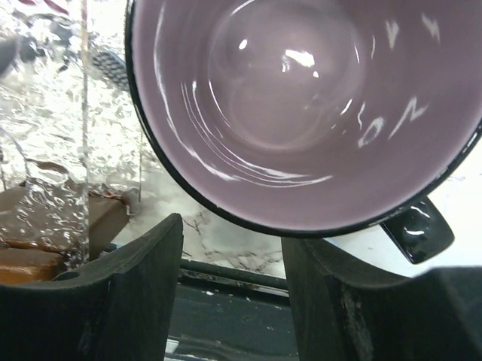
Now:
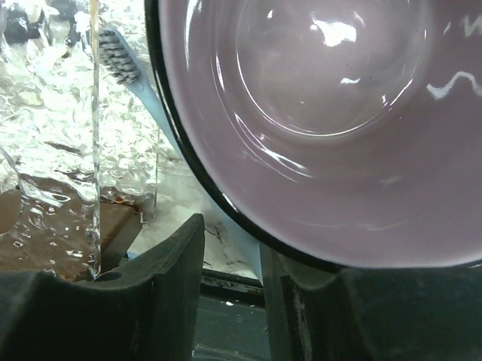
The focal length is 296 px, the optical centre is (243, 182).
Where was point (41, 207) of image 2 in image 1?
[42, 187]
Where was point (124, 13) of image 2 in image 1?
[112, 38]
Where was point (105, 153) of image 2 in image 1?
[96, 153]
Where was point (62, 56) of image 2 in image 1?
[61, 69]
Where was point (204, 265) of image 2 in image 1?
[185, 257]
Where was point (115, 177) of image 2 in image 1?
[105, 174]
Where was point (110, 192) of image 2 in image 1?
[100, 188]
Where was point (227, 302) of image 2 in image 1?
[208, 292]
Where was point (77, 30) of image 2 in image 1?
[71, 50]
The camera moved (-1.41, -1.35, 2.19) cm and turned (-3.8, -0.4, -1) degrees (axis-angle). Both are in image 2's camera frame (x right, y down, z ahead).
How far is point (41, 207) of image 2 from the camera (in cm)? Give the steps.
Match in image 1: (42, 187)
Lens distortion: small
With the camera's turn undone = (42, 187) rotated by (3.8, 0.4, 1) degrees = (45, 164)
Disparity in y = 164 - 207 = -43 px
Pixels from centre = 164 - 182 = -18 px
Depth = (focal length · move down - pixels from centre · move ahead) / disparity = (296 · (-1.35) - (-18) · 2.19) / (-43) = (-399.6 - (-39.42)) / (-43) = -360.18 / (-43) = 8.4 cm
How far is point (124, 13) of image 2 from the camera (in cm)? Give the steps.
Match in image 1: (112, 38)
Lens distortion: small
With the camera's turn undone = (112, 38) rotated by (3.8, 0.4, 1) degrees = (113, 11)
Disparity in x = 113 - 124 = -11 px
Pixels from centre = 113 - 243 = -130 px
Depth = (focal length · move right - pixels from centre · move ahead) / disparity = (296 · (-1.41) - (-130) · 2.19) / (-11) = (-417.36 - (-284.7)) / (-11) = -132.66 / (-11) = 12.1 cm
